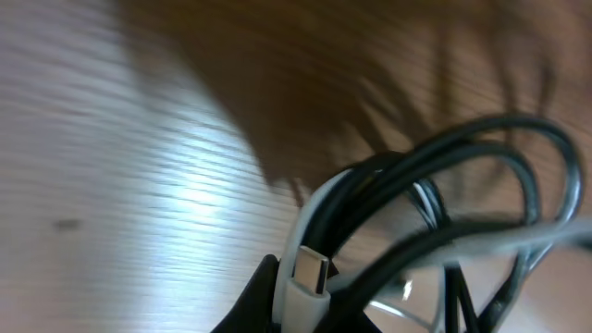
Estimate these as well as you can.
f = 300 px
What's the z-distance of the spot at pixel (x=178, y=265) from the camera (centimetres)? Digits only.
12
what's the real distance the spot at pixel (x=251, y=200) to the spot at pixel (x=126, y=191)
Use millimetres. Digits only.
40
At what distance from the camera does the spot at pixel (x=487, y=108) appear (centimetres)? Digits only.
10
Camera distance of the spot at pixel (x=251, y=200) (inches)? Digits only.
4
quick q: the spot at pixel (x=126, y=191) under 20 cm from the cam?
Yep.
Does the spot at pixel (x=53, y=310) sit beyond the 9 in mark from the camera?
Nope.
